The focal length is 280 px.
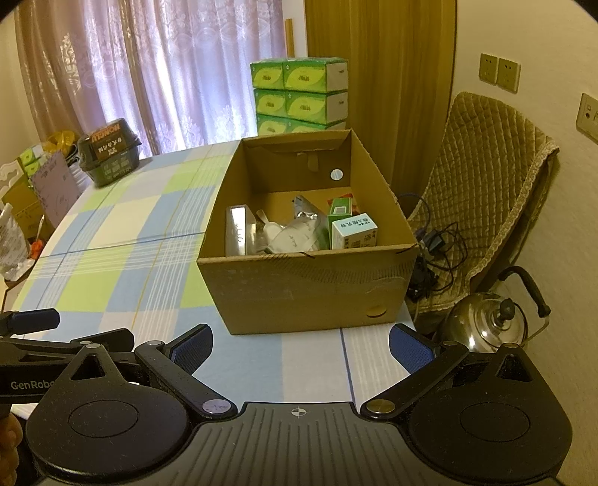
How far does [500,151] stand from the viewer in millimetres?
543

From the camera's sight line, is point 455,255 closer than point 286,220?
No

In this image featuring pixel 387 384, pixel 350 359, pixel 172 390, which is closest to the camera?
pixel 172 390

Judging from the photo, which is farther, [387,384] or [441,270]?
[441,270]

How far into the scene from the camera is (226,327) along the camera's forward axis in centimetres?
35.5

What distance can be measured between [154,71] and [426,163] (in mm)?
1537

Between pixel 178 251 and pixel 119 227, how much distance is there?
0.698 feet

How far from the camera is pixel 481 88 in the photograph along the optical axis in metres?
0.592

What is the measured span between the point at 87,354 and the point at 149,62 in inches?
70.04

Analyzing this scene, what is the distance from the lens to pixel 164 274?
43.3cm

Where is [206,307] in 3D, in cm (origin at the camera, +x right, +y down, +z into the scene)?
(-12.9, 7.0, 37.9)

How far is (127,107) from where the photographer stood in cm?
128.7

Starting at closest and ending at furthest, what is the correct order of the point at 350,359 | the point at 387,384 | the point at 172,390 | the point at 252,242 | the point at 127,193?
the point at 172,390, the point at 387,384, the point at 350,359, the point at 252,242, the point at 127,193

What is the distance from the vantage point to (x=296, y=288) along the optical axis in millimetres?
281

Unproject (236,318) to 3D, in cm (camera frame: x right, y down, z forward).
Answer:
(-7.1, 6.9, 31.7)

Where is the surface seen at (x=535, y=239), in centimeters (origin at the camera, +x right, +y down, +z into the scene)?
(61.9, -4.9, 53.3)

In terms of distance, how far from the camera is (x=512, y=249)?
2.004 ft

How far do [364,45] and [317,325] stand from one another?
0.798 metres

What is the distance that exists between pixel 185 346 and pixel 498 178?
771mm

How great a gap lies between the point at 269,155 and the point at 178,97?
1327mm

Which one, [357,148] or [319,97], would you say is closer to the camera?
[357,148]

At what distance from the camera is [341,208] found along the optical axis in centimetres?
37.4

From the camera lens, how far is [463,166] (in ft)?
2.324
